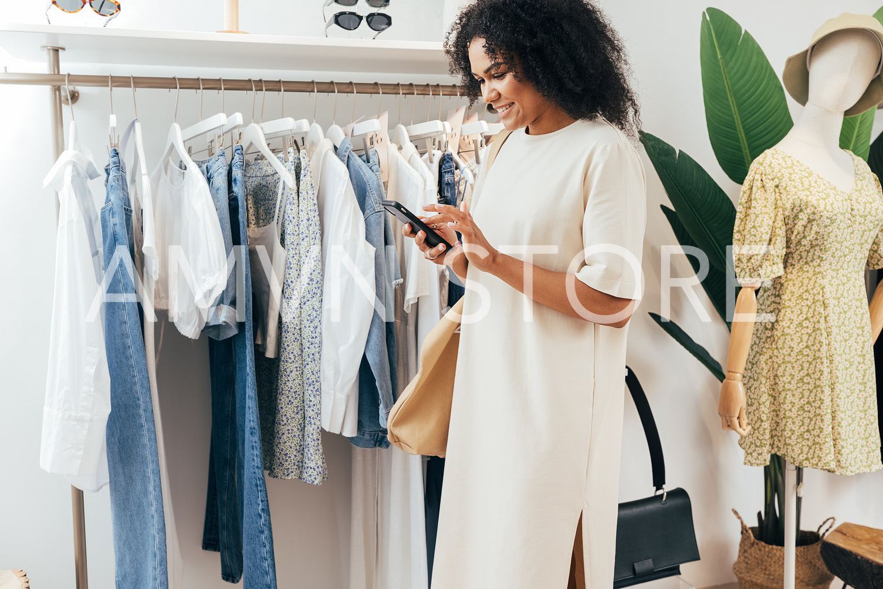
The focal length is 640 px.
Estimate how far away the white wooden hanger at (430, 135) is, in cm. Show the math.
Opposite edges: (407, 130), (451, 130)
True size ≈ 11.1 cm
Apparent size = 451 − 407 = 44 px
Distance from the camera = focal length × true size / apparent size = 640 × 11.1 / 44 = 161.5 cm
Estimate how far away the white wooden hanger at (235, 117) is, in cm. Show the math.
Opposite edges: (222, 79), (222, 135)
True size ≈ 12.4 cm
Apparent size = 135 − 79 = 56 px
Distance from the camera = focal length × true size / apparent size = 640 × 12.4 / 56 = 141.7 cm
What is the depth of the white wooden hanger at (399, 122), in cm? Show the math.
Opposite edges: (401, 85), (397, 146)
True size ≈ 15.3 cm
Apparent size = √((401 − 397)² + (146 − 85)²) = 61 px
Distance from the camera = focal length × true size / apparent size = 640 × 15.3 / 61 = 160.5 cm
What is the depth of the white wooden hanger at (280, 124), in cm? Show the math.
Opposite edges: (280, 79), (284, 161)
True size ≈ 19.0 cm
Apparent size = √((284 − 280)² + (161 − 79)²) = 82 px
Distance from the camera = focal length × true size / apparent size = 640 × 19.0 / 82 = 148.3 cm
